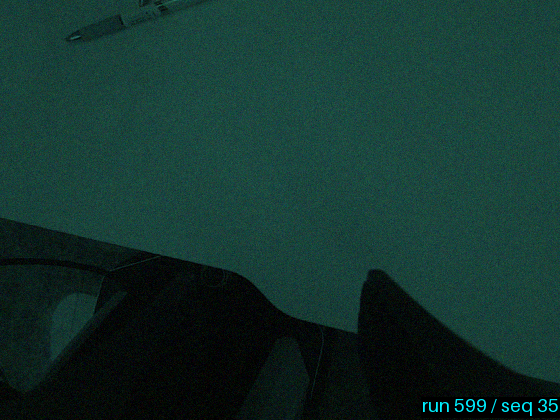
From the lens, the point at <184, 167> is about 37.0 centimetres away.
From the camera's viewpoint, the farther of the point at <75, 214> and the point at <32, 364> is the point at <32, 364>.
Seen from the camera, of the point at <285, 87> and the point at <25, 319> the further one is the point at <25, 319>.
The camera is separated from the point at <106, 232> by 37.6 centimetres.
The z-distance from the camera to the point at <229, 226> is 36.1 centimetres.
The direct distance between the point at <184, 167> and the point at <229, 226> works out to 6.5 centimetres.
